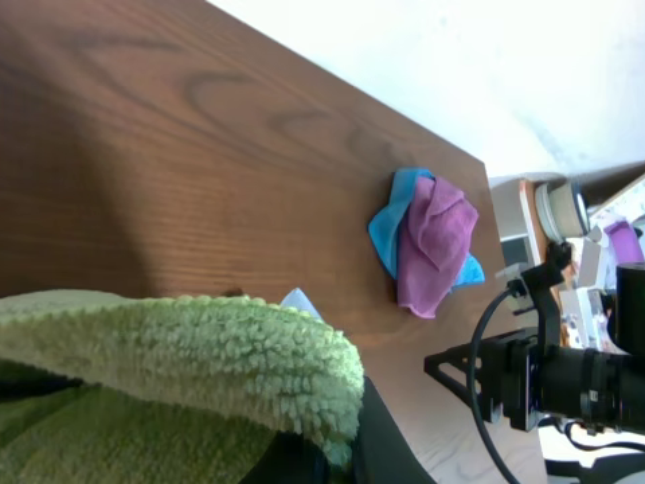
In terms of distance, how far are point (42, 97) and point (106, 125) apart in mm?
42

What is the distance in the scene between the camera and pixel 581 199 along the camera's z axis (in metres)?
1.281

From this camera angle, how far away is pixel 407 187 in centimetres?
60.7

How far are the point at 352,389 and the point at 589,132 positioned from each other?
1138 mm

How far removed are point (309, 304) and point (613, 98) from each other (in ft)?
2.627

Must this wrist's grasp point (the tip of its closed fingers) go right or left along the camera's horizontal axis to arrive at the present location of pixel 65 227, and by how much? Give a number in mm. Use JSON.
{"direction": "left", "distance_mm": 164}

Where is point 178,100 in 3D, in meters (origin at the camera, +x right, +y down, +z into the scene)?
(-0.120, -0.118, 0.366)

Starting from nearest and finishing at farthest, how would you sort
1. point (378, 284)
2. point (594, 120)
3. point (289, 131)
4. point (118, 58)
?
1. point (118, 58)
2. point (289, 131)
3. point (378, 284)
4. point (594, 120)

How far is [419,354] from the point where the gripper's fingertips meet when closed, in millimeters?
522

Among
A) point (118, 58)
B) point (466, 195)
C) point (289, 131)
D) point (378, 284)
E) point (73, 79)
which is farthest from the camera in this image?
point (466, 195)

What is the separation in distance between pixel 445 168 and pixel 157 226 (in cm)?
60.3

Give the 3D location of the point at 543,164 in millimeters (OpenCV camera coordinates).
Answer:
(592, -207, 1146)

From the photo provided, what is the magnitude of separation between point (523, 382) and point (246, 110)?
0.342 metres

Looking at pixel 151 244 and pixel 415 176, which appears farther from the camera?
pixel 415 176

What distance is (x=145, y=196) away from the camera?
0.325 meters

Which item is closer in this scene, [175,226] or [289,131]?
[175,226]

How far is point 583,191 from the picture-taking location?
4.540ft

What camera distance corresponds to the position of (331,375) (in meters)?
0.074

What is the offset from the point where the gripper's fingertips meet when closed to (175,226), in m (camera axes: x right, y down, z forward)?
(-0.115, -0.046, 0.245)

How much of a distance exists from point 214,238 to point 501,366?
0.255 m

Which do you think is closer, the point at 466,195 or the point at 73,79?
the point at 73,79

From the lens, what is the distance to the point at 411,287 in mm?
570

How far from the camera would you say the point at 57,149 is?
284mm

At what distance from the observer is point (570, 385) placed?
32.5 centimetres

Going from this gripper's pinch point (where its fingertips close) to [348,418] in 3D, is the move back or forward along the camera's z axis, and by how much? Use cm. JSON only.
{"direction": "back", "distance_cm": 2.6}

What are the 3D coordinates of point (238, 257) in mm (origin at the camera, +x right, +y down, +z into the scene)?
(-72, 13, 381)

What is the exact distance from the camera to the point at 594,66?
2.344ft
